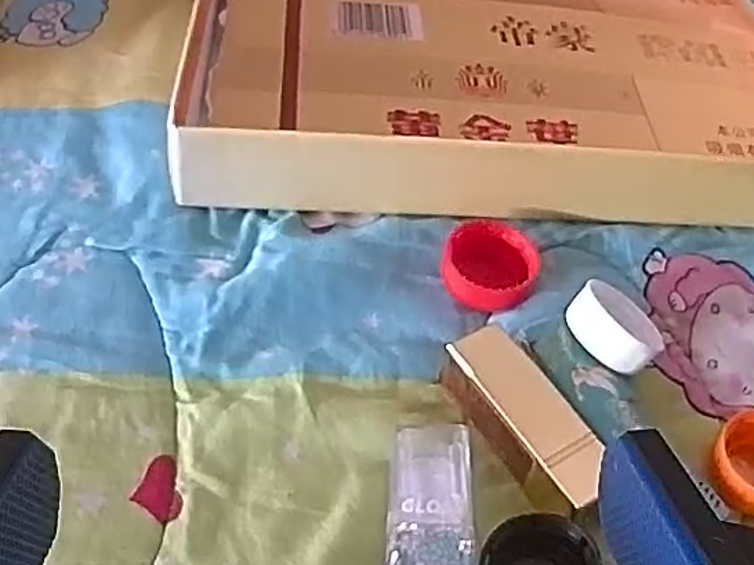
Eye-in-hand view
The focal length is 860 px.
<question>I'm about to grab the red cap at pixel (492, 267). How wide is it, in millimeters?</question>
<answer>32 millimeters</answer>
